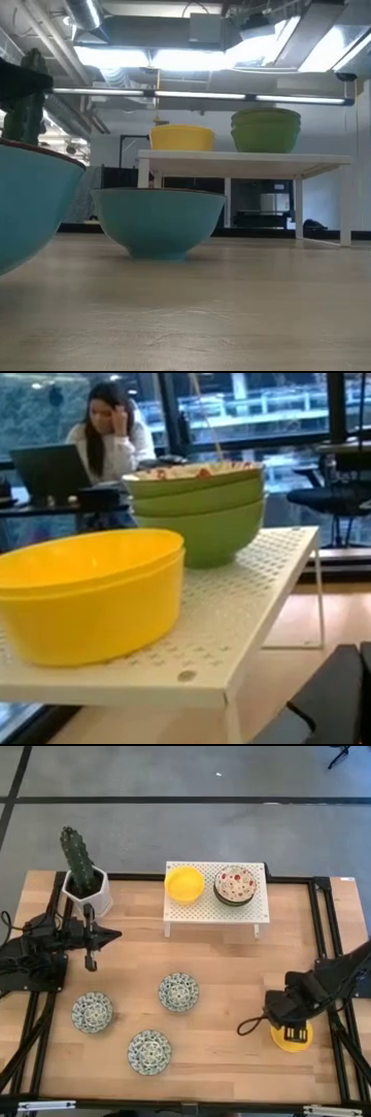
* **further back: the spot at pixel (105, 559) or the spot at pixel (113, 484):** the spot at pixel (113, 484)
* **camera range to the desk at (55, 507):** 224 cm
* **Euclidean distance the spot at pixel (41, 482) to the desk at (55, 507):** 25 cm
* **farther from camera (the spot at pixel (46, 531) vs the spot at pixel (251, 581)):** the spot at pixel (46, 531)
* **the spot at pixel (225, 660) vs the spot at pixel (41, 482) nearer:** the spot at pixel (225, 660)
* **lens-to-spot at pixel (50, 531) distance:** 338 cm
